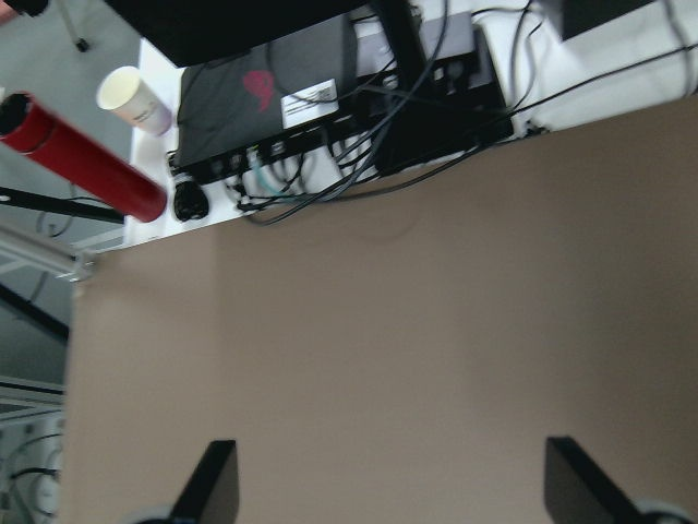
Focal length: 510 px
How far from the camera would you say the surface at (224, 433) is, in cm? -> 55.7 centimeters
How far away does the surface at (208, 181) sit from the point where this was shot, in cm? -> 73.9 centimeters
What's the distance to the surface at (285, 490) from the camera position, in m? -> 0.503 meters
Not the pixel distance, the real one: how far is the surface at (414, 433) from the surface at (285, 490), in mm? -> 144 millimeters
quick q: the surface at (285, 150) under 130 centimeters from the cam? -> Yes
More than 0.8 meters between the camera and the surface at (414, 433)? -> No
